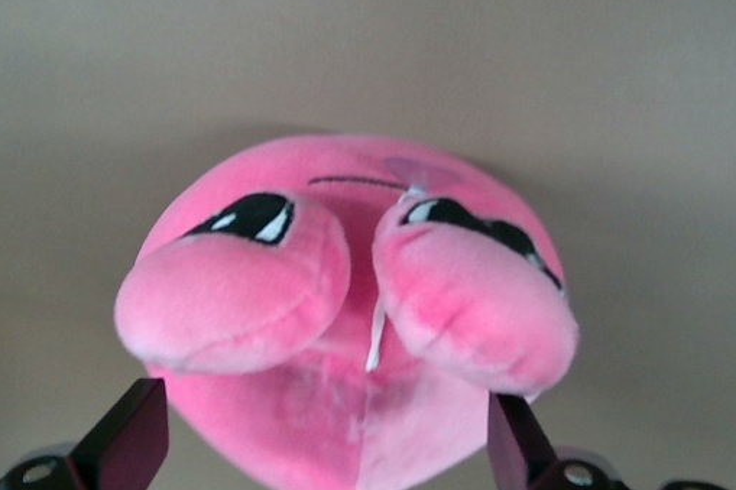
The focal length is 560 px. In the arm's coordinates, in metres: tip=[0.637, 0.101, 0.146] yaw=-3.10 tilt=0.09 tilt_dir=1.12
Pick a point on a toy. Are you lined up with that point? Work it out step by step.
Toy: pixel (330, 302)
Where the gripper would land: (336, 381)
Offset right in the picture: about 0.003 m
Offset up in the picture: about 0.039 m
Picture right, in the arm's axes = (cos(yaw), sin(yaw)) = (cos(-3.10), sin(-3.10)) = (-0.999, -0.042)
Picture up, in the arm's axes = (-sin(yaw), cos(yaw)) = (0.042, -0.999)
Move = offset right * picture right + offset up * picture up = 0.003 * (-0.999, -0.042) + 0.039 * (0.042, -0.999) = (-0.001, -0.039) m
New position = tip + move = (0.637, 0.101) + (-0.001, -0.039) = (0.636, 0.062) m
Length of the move = sqrt((-0.001)^2 + (-0.039)^2) = 0.039 m
Lined up (within 0.02 m)? 0.039 >= 0.02, so no
